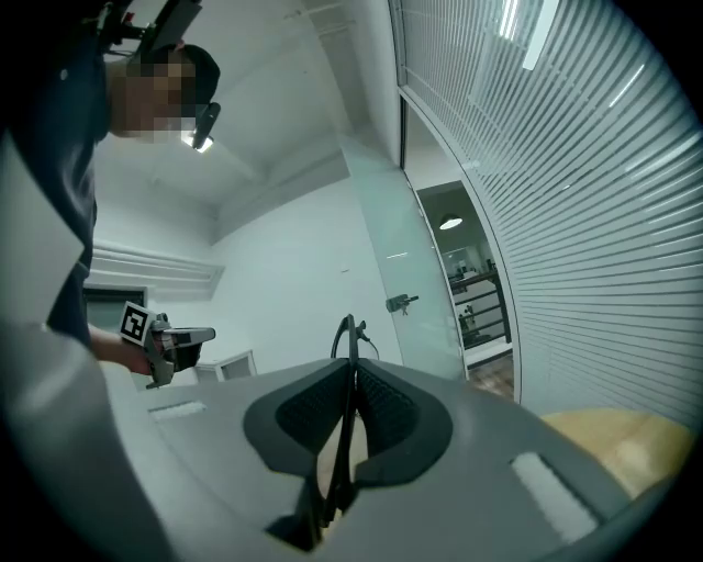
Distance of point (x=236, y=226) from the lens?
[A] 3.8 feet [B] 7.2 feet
[B] 7.2 feet
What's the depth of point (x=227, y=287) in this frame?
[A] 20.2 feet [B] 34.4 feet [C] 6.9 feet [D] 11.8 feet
[C] 6.9 feet
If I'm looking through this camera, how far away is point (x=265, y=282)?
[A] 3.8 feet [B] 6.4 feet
[B] 6.4 feet
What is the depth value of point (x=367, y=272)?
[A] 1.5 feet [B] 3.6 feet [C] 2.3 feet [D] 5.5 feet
[D] 5.5 feet
